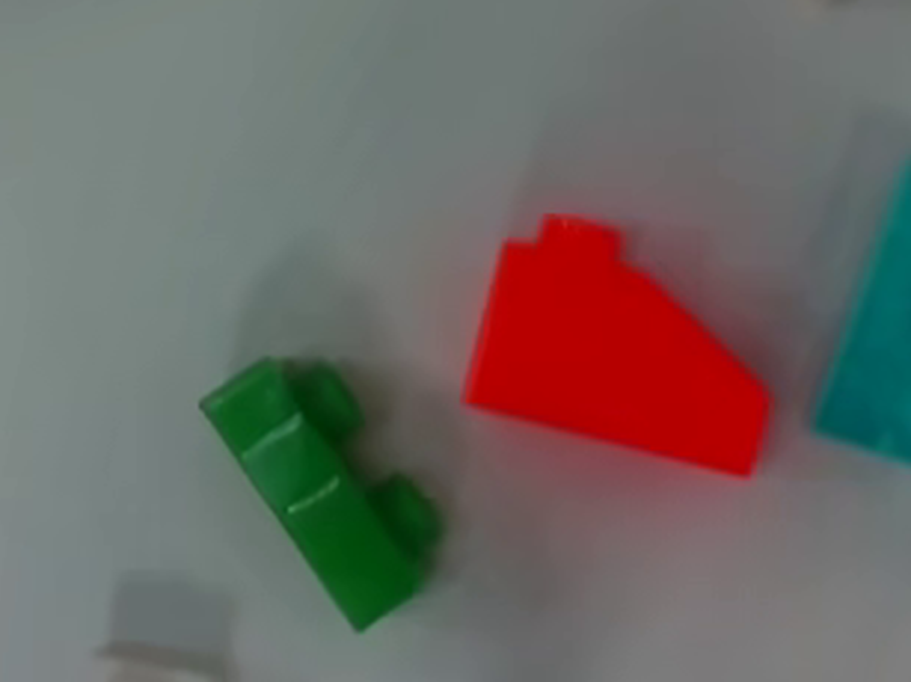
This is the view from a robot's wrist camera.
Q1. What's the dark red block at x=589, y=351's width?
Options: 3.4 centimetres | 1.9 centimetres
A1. 1.9 centimetres

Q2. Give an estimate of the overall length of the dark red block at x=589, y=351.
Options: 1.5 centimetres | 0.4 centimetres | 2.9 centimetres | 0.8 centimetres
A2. 2.9 centimetres

